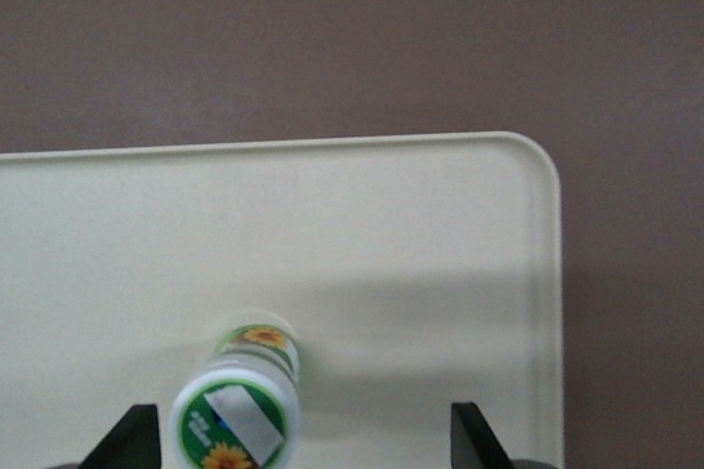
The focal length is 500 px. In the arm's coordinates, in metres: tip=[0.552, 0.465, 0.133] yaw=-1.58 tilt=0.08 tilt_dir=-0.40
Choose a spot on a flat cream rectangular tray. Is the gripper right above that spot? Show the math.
Flat cream rectangular tray: at (436, 262)
Where the gripper would land: (316, 314)
Offset right in the image ≈ 0.072 m
Offset up in the image ≈ 0.030 m
Image right, in the arm's axes = (cos(yaw), sin(yaw)) = (cos(-1.58), sin(-1.58)) = (-0.009, -1.000)
Image up, in the arm's axes = (-sin(yaw), cos(yaw)) = (1.000, -0.009)
Move = offset right × image right + offset up × image up = 0.072 × (-0.009, -1.000) + 0.030 × (1.000, -0.009) = (0.029, -0.072) m
New position = tip + move = (0.552, 0.465) + (0.029, -0.072) = (0.581, 0.393) m
Distance to move = √(0.029² + (-0.072)²) = 0.078 m
Lined up (within 0.02 m)? 0.078 ≥ 0.02, so no
